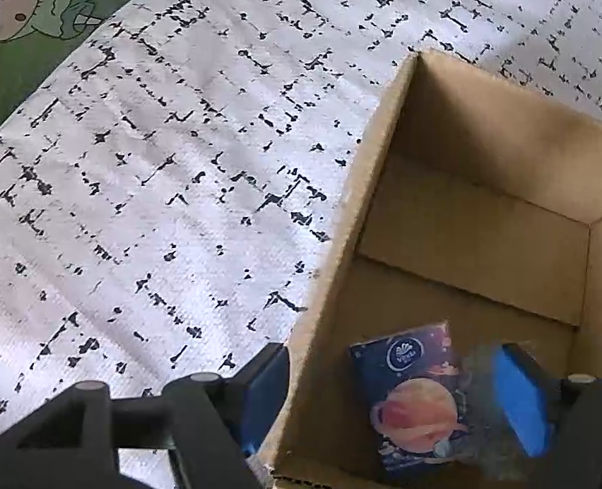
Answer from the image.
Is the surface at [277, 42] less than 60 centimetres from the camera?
yes
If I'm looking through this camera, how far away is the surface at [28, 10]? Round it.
85 centimetres
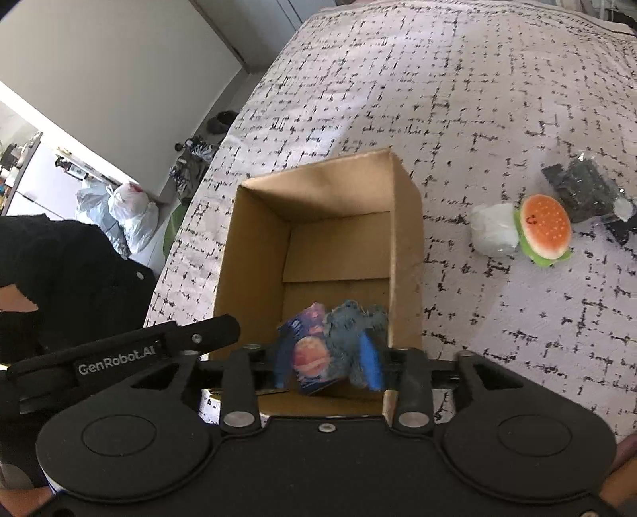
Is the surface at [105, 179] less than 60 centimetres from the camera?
no
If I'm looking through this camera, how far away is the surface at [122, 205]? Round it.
106 centimetres
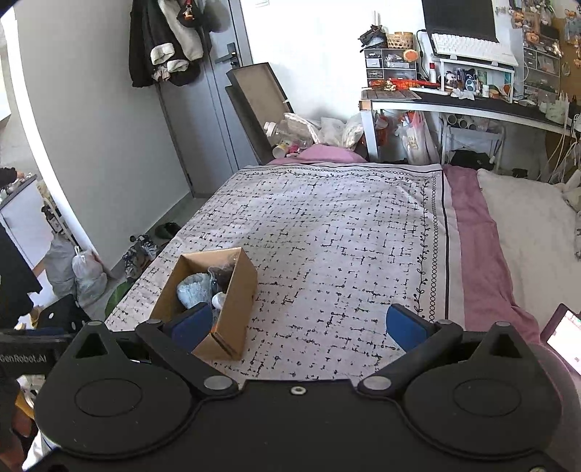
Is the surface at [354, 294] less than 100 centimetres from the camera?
yes
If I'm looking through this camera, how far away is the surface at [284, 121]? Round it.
109 centimetres
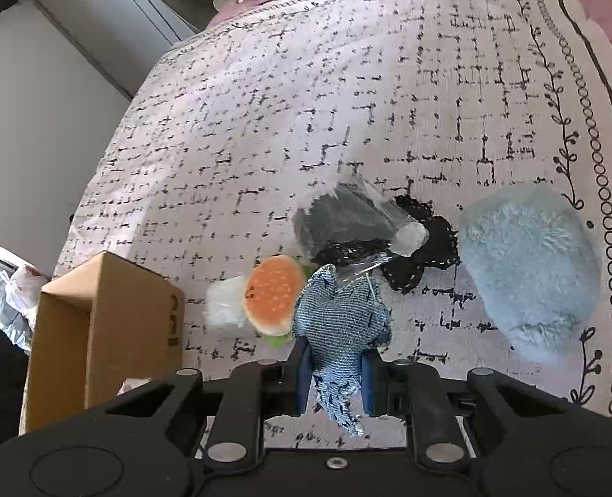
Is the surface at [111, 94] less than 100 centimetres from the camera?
no
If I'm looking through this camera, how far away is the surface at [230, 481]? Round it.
5 centimetres
